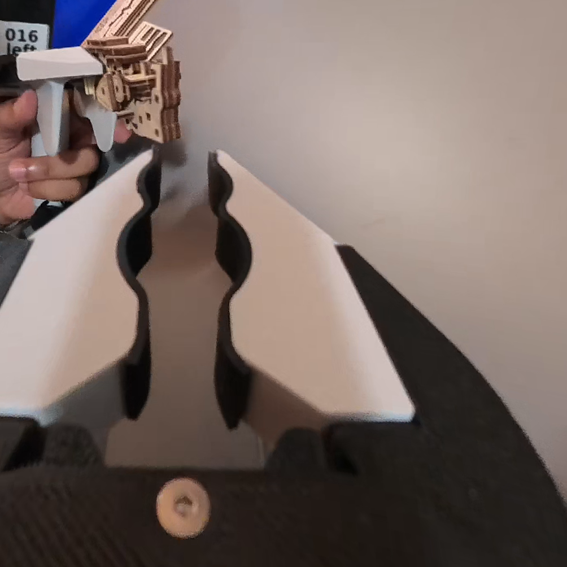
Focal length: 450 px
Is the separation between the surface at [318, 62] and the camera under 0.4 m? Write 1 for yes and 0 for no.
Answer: 1
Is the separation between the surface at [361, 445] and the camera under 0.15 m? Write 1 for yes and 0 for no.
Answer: 1
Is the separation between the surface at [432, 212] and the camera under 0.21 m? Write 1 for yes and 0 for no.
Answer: 1
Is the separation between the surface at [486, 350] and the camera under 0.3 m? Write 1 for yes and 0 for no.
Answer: 1
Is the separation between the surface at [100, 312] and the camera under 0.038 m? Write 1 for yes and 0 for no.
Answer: 0
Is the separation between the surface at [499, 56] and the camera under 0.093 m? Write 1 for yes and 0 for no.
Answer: 0
